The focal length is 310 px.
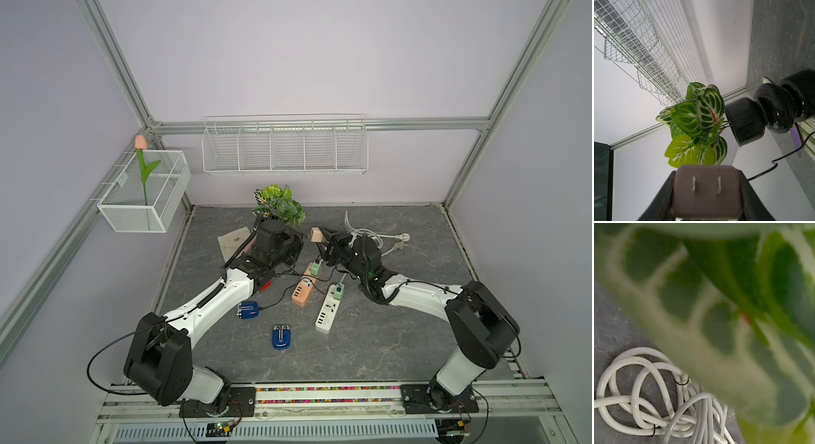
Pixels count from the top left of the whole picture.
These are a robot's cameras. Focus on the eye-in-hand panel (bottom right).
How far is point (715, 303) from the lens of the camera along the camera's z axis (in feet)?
0.20

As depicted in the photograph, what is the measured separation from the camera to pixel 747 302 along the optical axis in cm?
6.2

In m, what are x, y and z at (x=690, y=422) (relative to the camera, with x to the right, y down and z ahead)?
(-0.017, 0.108, 0.389)

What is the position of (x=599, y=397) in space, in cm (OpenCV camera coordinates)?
(-9.7, 5.9, 30.2)

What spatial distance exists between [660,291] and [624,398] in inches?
10.86

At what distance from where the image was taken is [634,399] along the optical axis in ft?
1.04

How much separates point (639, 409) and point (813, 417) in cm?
27.5

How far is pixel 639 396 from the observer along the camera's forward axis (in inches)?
13.64

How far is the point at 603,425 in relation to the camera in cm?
31.5

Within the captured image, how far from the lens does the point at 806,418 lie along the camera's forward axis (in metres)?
0.07

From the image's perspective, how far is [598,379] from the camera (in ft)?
1.02

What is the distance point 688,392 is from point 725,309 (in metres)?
0.34

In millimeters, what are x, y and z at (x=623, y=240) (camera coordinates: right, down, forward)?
(-15, -16, 65)

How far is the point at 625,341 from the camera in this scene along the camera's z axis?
0.34 m

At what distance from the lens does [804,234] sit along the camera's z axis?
6.8 cm
